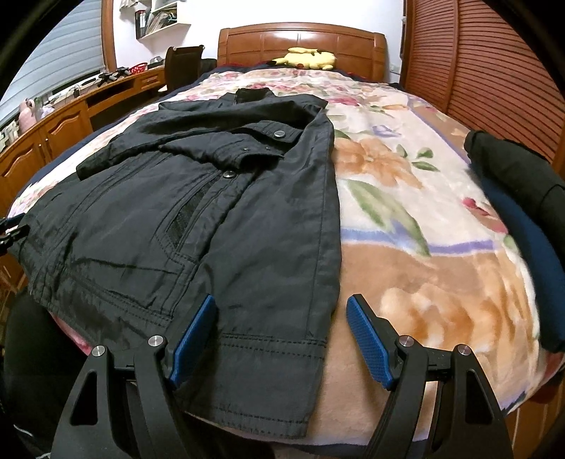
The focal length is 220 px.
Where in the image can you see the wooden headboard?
(300, 41)

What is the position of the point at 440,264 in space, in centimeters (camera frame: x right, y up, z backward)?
(12.3, -1.8, -14.6)

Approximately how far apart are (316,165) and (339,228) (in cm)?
8.7

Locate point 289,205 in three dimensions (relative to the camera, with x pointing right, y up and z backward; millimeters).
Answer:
(3, 29, -173)

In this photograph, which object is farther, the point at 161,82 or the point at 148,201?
the point at 161,82

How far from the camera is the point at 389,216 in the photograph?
0.19 meters

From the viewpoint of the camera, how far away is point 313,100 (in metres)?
0.33

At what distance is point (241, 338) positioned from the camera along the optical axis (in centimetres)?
10.3

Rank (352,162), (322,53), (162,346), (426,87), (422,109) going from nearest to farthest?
(162,346)
(352,162)
(422,109)
(426,87)
(322,53)

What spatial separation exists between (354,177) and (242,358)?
0.21 m

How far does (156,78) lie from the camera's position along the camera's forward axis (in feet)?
4.22

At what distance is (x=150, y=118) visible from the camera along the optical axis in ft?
1.41

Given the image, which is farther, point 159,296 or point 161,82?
point 161,82

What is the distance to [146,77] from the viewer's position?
118.1 cm

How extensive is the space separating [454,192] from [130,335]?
373 millimetres

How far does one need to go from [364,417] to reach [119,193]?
0.27m

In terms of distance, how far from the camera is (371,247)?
0.16 m

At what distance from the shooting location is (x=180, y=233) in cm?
15.3
